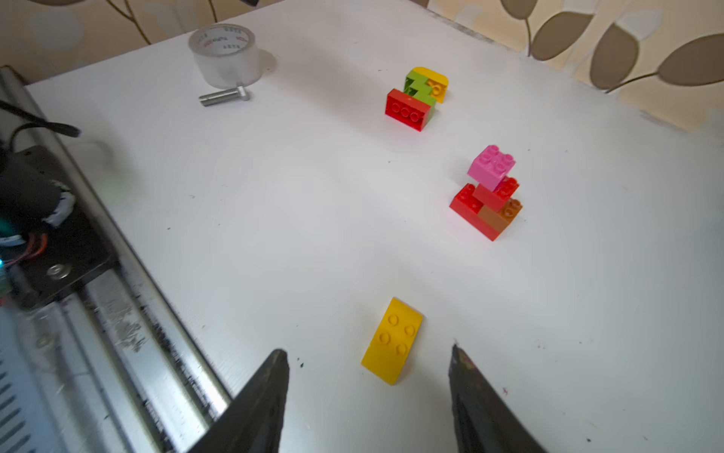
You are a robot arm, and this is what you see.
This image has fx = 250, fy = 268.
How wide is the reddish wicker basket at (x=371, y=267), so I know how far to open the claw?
I can't spot any reddish wicker basket.
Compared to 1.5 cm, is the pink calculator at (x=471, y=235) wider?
There isn't a pink calculator in this view.
